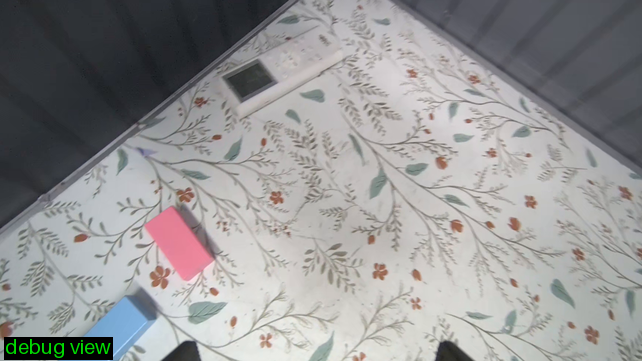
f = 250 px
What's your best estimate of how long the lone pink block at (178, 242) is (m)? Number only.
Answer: 0.063
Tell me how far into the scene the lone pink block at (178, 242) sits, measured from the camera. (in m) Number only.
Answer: 0.222
